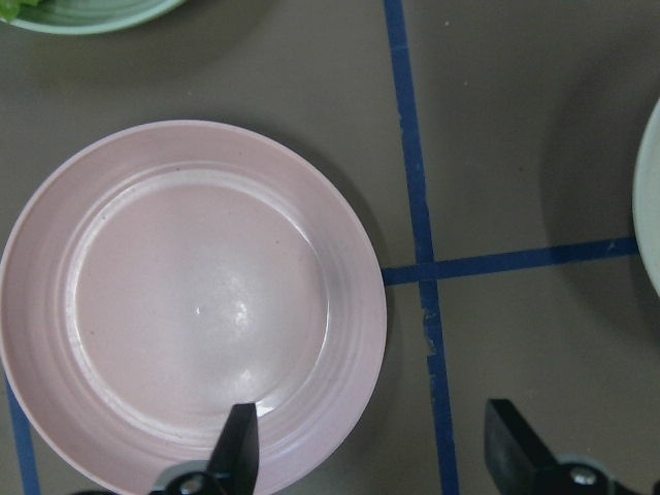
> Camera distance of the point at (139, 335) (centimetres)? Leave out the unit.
26.8
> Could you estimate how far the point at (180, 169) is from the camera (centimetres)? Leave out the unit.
25.5
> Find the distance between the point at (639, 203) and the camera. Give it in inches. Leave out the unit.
9.1
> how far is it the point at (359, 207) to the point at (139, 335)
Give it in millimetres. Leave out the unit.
142
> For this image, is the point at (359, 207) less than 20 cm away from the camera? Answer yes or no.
no
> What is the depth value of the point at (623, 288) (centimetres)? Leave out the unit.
26.1
